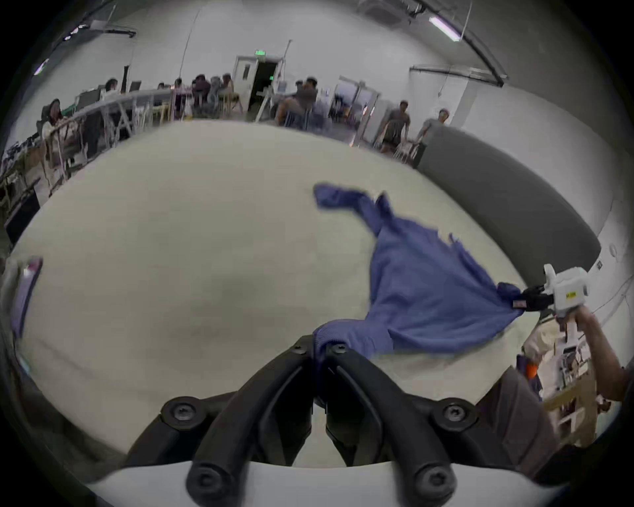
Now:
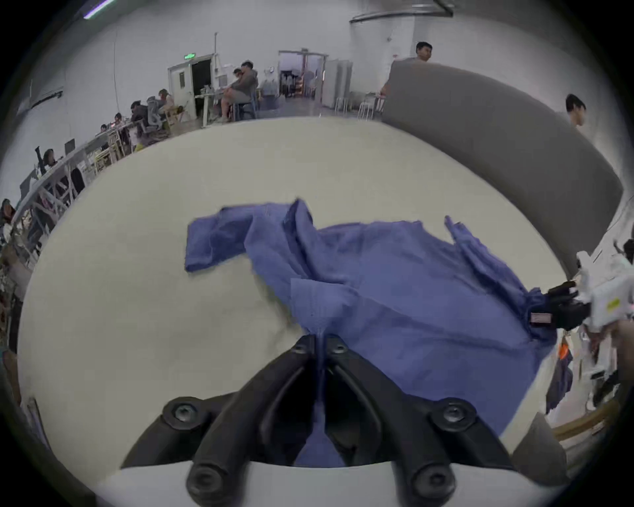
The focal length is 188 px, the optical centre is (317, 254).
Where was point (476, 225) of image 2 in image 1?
[469, 249]
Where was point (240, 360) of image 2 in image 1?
[357, 249]
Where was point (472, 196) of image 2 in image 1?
[471, 236]
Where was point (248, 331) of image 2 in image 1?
[359, 239]
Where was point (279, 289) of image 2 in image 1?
[374, 227]
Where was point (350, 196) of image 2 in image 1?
[398, 207]
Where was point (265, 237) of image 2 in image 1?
[369, 204]
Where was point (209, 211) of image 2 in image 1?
[320, 183]
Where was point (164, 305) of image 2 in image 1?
[304, 215]
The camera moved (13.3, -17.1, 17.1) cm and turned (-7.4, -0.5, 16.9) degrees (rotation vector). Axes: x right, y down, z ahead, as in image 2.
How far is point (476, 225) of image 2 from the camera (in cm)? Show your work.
Same point in image 1: (469, 249)
Lens distortion: too large to triangulate
Depth ≈ 33.2 cm
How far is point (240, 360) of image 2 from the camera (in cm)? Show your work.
Same point in image 1: (357, 249)
Lens distortion: too large to triangulate
Depth ≈ 14.9 cm
